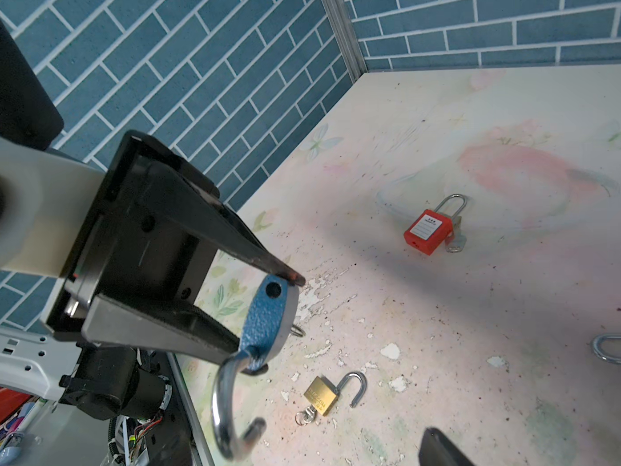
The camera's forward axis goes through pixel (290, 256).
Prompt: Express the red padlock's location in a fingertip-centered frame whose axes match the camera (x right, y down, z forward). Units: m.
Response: (0.165, -0.106, 0.283)

